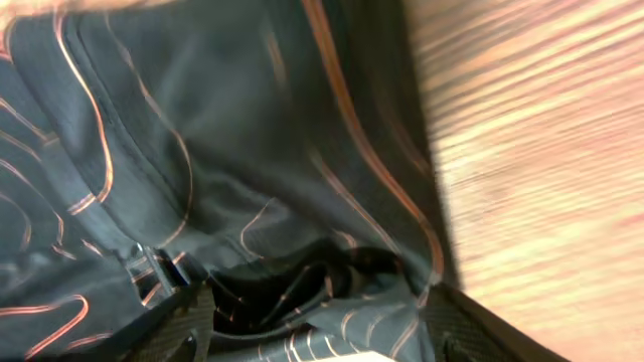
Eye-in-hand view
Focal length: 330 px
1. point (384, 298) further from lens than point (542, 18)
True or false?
True.
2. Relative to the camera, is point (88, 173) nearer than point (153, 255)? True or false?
True.
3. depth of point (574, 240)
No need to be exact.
~0.14 m.
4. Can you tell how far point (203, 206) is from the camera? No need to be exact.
~0.14 m.
